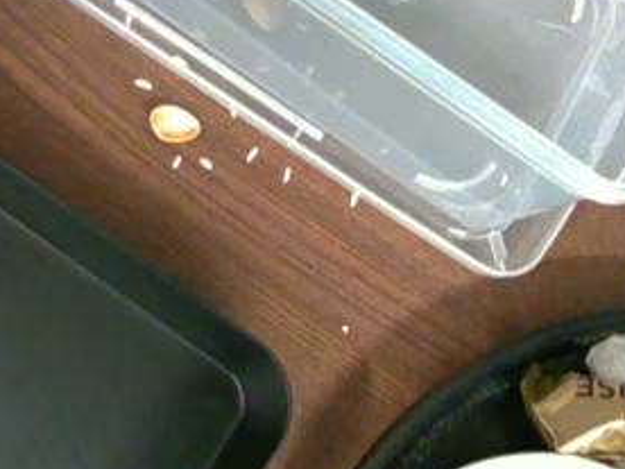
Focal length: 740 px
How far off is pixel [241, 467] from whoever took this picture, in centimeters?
Estimated at 27.5 centimeters.
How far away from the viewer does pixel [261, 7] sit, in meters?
Roughly 0.303 meters from the viewpoint.
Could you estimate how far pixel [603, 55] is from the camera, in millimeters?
Roughly 364 millimeters from the viewpoint.
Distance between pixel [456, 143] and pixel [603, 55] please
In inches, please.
It comes to 4.3 inches.
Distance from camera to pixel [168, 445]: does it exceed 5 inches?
yes
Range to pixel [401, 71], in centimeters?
The camera is 22.6 centimeters from pixel [401, 71].
